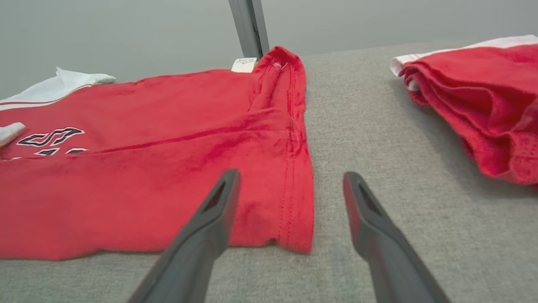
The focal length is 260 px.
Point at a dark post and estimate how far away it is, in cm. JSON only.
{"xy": [244, 12], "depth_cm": 54.5}
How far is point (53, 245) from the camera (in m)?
0.156
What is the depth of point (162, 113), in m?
0.251
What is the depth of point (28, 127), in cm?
26.8
